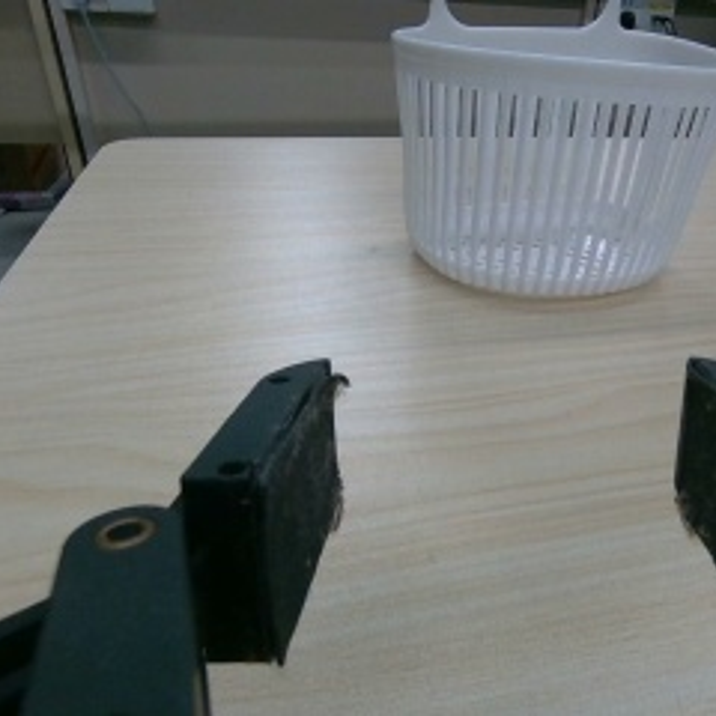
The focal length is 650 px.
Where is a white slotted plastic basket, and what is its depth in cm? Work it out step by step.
Location: (565, 159)
Edges: (404, 149), (711, 149)
Span in pixels = 711 − 404 = 307 px
True span ≈ 12.6 cm
Distance from the camera = focal length × true span ÷ span in pixels = 650 × 12.6 ÷ 307 = 26.7 cm
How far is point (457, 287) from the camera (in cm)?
28.4
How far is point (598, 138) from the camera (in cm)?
23.9
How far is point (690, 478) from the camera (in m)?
0.100
